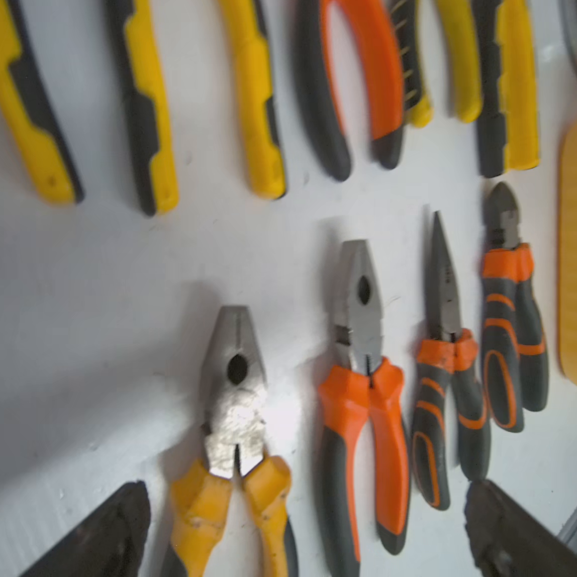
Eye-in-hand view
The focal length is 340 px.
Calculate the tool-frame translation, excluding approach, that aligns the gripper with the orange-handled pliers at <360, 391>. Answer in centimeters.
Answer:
right 3.3; down 2.0
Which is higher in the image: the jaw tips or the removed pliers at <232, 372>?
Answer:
The removed pliers at <232, 372>.
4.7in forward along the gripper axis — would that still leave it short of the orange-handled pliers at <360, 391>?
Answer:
No.
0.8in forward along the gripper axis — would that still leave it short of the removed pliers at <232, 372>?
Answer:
Yes.
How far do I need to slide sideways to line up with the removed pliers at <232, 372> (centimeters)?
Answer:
left 2.2
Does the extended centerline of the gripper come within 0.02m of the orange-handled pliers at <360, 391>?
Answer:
No.
